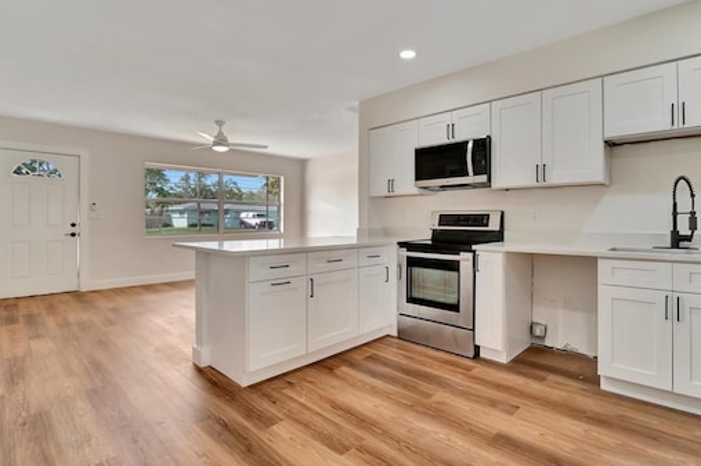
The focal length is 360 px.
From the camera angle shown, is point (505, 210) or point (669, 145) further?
point (505, 210)

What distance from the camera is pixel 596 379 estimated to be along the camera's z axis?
2449 millimetres

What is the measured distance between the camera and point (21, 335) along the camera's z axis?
3.81 meters

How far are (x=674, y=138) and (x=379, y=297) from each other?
2608 millimetres

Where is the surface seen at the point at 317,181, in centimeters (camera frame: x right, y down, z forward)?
(-71, -117, 816)

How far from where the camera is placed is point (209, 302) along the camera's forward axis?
2.91 m

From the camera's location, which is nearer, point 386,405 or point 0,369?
point 386,405

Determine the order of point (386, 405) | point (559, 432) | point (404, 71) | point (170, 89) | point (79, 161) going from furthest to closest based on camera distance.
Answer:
point (79, 161) > point (170, 89) > point (404, 71) > point (386, 405) > point (559, 432)

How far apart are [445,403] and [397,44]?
2.64m

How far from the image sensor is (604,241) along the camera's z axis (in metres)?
2.66

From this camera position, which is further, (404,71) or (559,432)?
(404,71)

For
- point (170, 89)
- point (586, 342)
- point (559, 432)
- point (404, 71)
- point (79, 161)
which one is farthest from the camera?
point (79, 161)

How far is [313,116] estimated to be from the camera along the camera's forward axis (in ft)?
16.1

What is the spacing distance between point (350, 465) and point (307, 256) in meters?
1.44

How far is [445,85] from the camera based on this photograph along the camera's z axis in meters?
3.39

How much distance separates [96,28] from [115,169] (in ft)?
12.7

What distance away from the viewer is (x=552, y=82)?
8.81 feet

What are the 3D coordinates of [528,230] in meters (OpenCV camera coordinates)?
(1.59, -0.03, 3.09)

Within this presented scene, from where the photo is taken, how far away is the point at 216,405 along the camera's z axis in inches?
92.5

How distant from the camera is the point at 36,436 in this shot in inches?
82.7

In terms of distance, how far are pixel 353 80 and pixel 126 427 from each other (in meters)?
3.24

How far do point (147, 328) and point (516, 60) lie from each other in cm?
438

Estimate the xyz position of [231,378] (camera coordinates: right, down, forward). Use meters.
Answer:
(-0.83, 1.02, 2.70)
